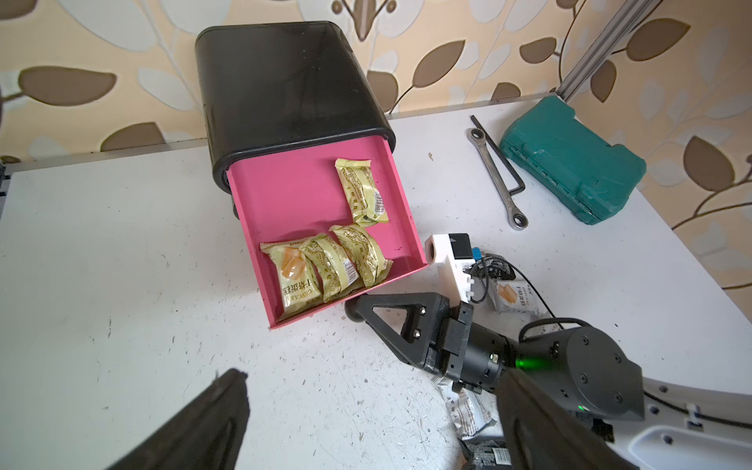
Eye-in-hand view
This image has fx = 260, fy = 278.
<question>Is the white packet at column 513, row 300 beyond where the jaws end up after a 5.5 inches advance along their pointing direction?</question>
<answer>yep</answer>
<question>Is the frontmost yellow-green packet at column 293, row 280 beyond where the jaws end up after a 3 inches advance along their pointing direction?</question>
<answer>yep</answer>
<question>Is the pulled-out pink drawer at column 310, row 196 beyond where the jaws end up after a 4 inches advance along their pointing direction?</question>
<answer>yep</answer>
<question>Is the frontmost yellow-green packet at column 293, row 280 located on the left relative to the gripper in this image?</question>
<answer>yep</answer>
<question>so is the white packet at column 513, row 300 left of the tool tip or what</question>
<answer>nope</answer>
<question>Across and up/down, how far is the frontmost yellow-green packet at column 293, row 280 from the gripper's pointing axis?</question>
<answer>3.2 inches to the left and 2.8 inches down</answer>
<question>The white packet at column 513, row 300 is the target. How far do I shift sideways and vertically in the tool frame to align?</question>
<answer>8.3 inches to the right and 7.0 inches down</answer>
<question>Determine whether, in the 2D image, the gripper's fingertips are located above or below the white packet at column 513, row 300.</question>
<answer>below</answer>
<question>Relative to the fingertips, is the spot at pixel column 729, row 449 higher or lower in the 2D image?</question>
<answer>lower</answer>
